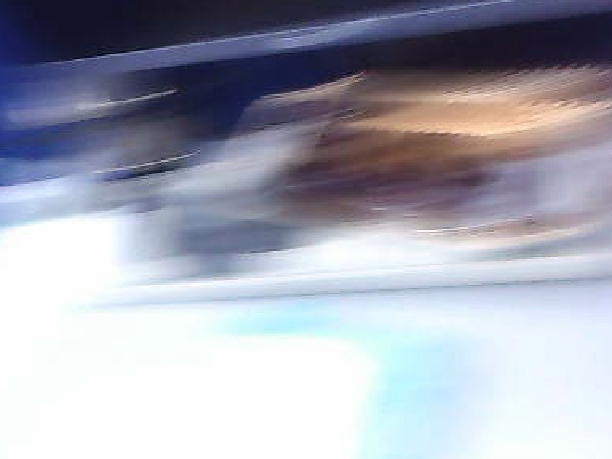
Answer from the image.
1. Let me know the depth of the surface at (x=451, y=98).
~54.6 cm
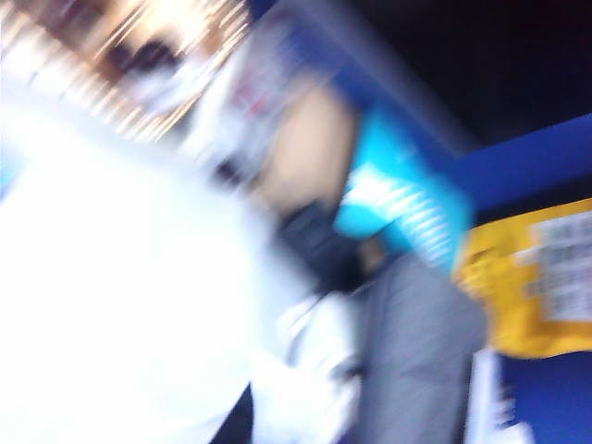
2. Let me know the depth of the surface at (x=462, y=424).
~39.8 cm
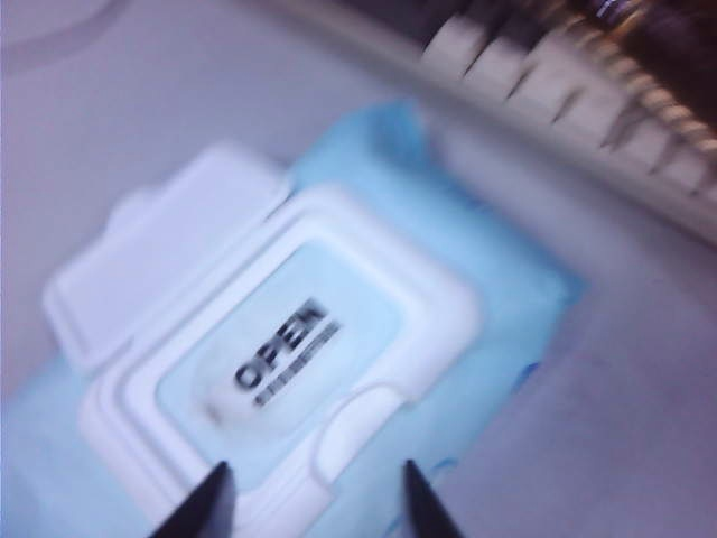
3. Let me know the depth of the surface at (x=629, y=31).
~21.6 cm
